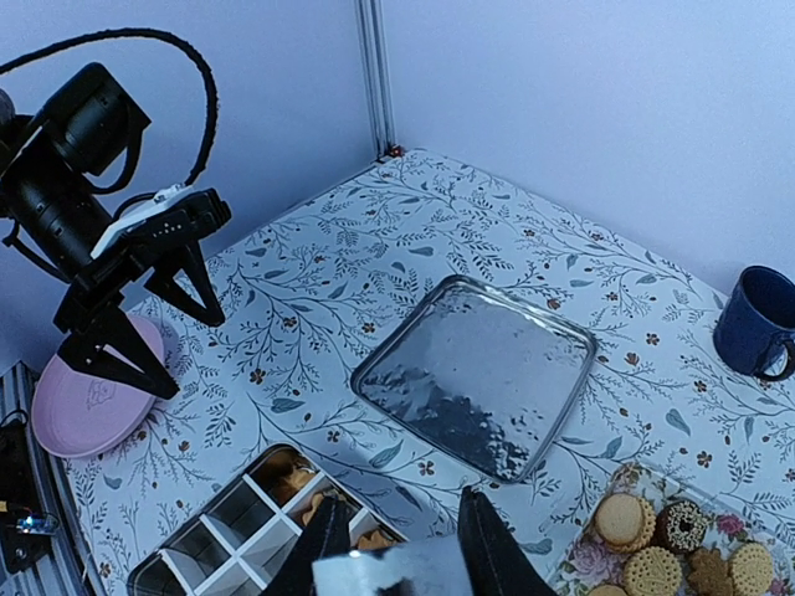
Input: Suppose someone pokes the floral tray near <589, 565> so it slides left in the picture; does it go away from the centre or toward the centre of the frame?
Output: toward the centre
Input: In the camera image, if the gripper moves a little to the left, is it moving away from or toward the dark brown cookie near <711, 580>?
Output: away from
